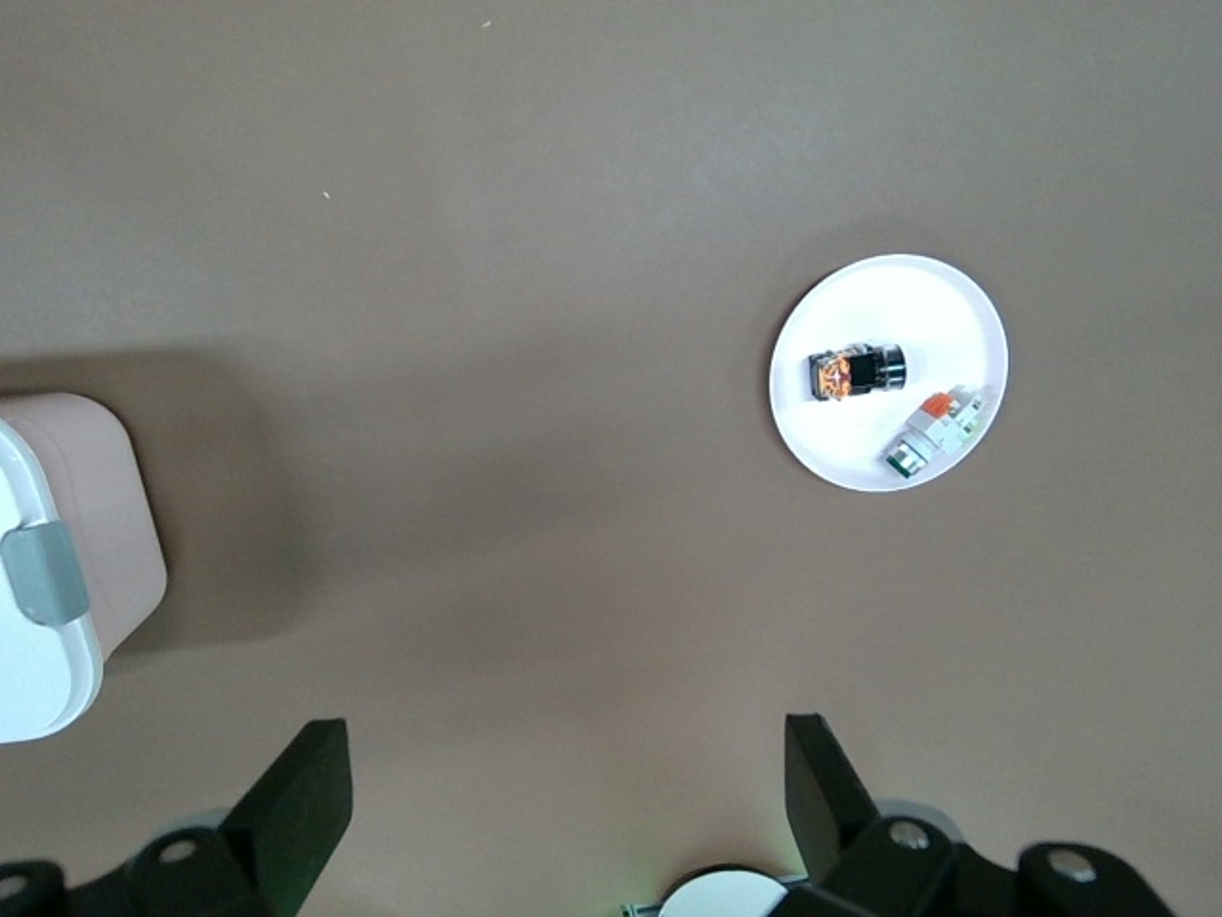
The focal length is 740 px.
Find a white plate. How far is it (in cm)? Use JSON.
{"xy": [909, 300], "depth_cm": 56.2}
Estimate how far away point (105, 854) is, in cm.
70.7
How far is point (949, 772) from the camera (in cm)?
68.7
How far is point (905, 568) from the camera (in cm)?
63.0
